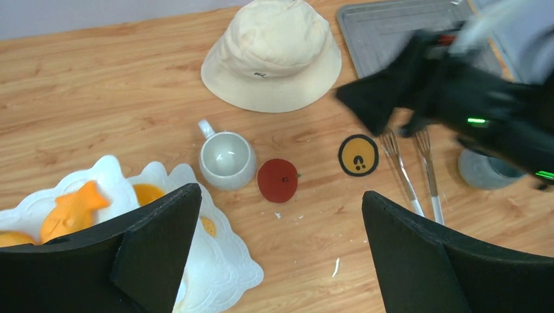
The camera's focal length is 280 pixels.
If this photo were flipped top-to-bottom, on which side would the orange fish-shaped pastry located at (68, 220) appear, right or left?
left
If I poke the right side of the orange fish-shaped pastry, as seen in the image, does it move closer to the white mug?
no
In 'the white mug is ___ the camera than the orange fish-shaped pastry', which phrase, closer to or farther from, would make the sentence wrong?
closer to
